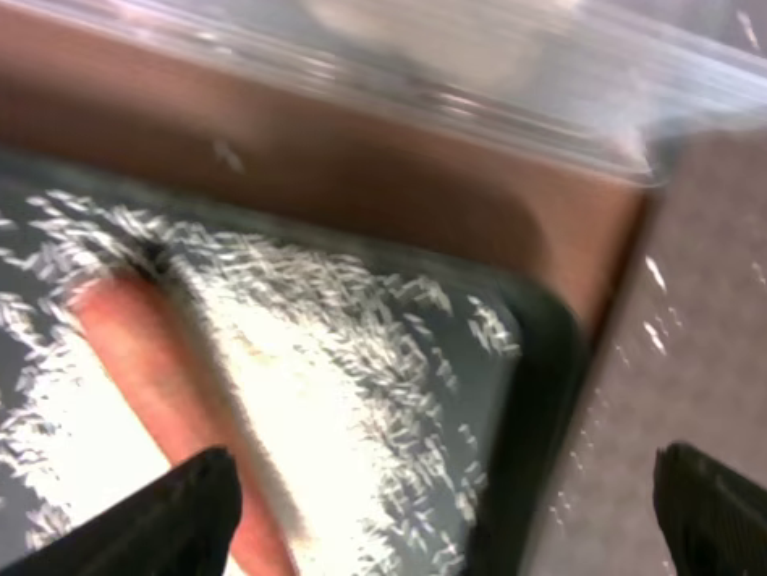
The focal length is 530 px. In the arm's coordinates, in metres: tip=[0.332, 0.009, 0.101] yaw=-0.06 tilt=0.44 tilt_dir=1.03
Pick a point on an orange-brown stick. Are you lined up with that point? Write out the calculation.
Orange-brown stick: at (131, 319)
Where the gripper would land: (379, 355)
Offset right in the image ≈ -0.078 m
Offset up in the image ≈ 0.017 m
Image right, in the arm's axes = (cos(yaw), sin(yaw)) = (cos(-0.06), sin(-0.06)) = (0.998, -0.060)
Image up, in the arm's axes = (-sin(yaw), cos(yaw)) = (0.060, 0.998)
Move = offset right × image right + offset up × image up = -0.078 × (0.998, -0.060) + 0.017 × (0.060, 0.998) = (-0.077, 0.022) m
New position = tip + move = (0.332, 0.009) + (-0.077, 0.022) = (0.255, 0.031) m
Length of the move = √((-0.077)² + 0.022²) = 0.080 m
Lined up (within 0.02 m)? 0.080 ≥ 0.02, so no
